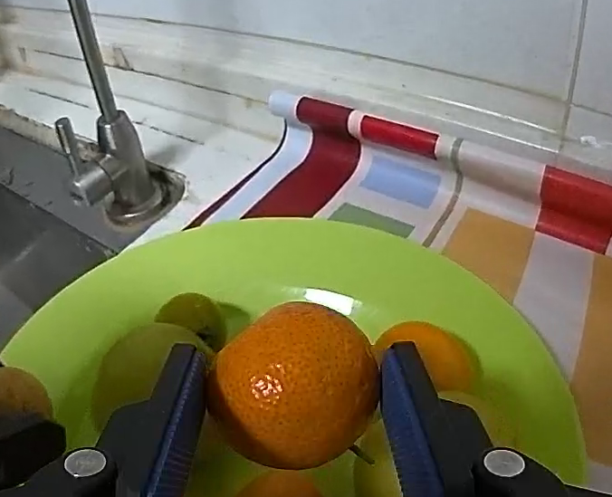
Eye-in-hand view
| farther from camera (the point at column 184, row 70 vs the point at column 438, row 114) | The point at column 184, row 70. |
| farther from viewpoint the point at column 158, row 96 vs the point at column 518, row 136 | The point at column 158, row 96. |
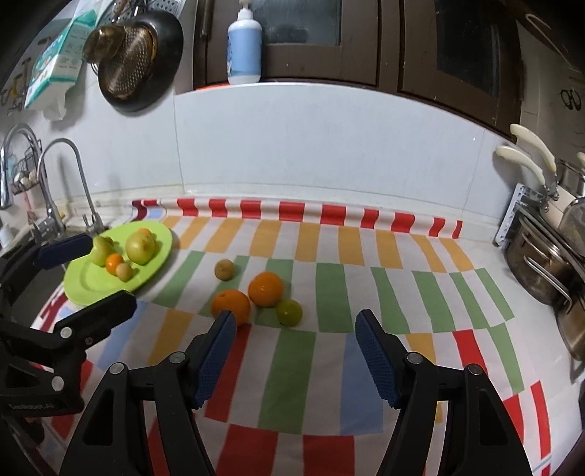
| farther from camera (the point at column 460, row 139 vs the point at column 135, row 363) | The point at column 460, row 139. |
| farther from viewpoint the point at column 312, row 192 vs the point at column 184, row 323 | The point at column 312, row 192. |
